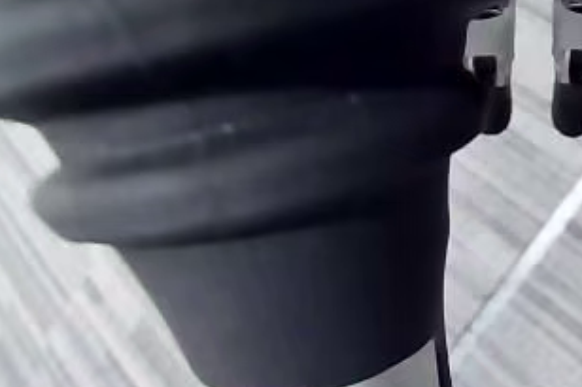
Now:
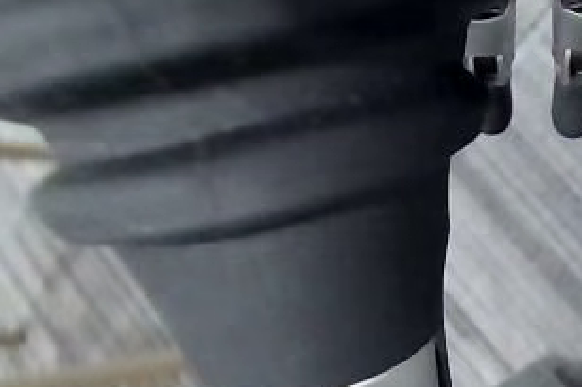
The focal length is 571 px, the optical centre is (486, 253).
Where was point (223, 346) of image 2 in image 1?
on the gripper
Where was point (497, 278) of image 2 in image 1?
out of view
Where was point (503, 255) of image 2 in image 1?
out of view
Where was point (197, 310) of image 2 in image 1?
on the gripper
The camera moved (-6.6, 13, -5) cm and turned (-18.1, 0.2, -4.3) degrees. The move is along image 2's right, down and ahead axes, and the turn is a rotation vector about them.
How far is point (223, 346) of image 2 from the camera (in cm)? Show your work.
In image 1: it moves with the camera, so can't triangulate
Depth ≈ 6.2 cm
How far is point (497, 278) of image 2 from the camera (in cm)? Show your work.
In image 1: out of view, so can't triangulate
Depth ≈ 63.4 cm
